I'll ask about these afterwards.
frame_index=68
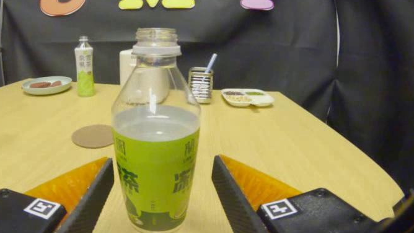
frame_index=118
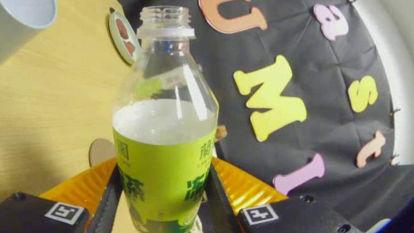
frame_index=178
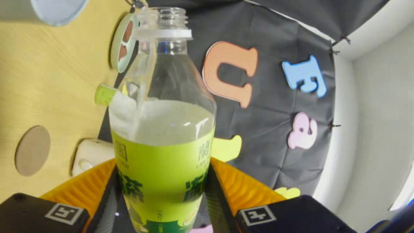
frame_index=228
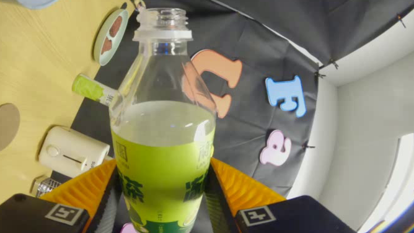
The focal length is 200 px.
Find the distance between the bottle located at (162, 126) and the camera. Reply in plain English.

It's 0.089 m away.

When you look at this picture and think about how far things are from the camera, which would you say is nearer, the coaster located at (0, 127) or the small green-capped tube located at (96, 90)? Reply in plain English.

The coaster, it seems.

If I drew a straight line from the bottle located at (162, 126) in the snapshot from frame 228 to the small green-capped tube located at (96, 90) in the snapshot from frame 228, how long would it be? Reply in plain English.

roughly 0.466 m

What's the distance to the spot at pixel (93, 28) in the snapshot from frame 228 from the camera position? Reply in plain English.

About 0.457 m from the camera.

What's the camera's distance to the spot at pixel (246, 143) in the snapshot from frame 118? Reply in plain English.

The camera is 0.807 m from the spot at pixel (246, 143) in the snapshot from frame 118.

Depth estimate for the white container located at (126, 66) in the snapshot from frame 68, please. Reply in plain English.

It's 0.490 m away.

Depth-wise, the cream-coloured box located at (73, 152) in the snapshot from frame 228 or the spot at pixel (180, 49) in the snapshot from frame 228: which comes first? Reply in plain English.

The spot at pixel (180, 49) in the snapshot from frame 228 is closer.

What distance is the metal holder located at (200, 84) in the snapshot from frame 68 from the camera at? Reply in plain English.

Roughly 0.605 m.

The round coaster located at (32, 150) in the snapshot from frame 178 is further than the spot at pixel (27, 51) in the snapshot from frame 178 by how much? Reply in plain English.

Something like 0.088 m.

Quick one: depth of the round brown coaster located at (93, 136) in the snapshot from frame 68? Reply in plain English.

Looks like 0.332 m.

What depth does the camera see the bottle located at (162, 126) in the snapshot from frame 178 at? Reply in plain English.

0.090 m.

